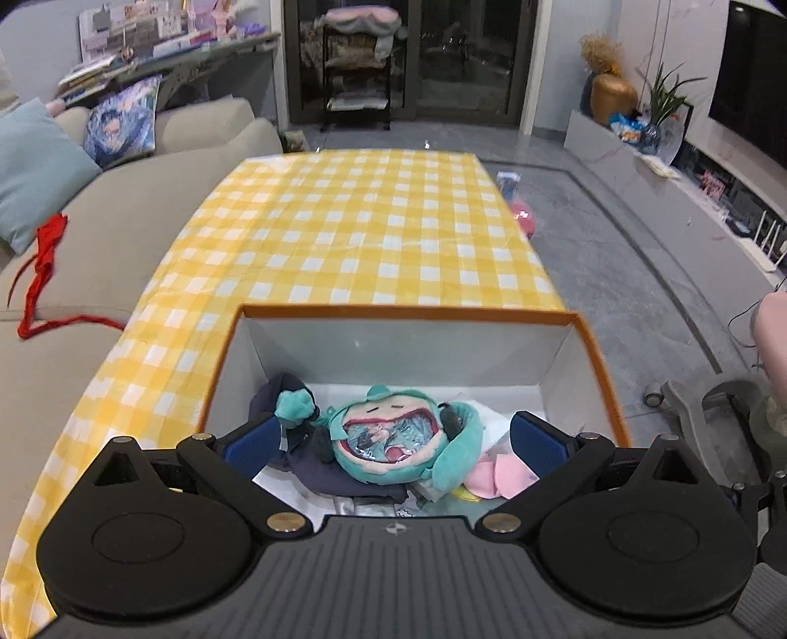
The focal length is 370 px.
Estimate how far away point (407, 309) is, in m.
0.282
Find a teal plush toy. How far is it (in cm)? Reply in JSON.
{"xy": [392, 435], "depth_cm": 28.0}
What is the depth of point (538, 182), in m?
1.643
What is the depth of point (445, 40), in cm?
185.2
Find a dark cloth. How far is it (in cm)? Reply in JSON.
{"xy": [323, 478], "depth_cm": 26.7}
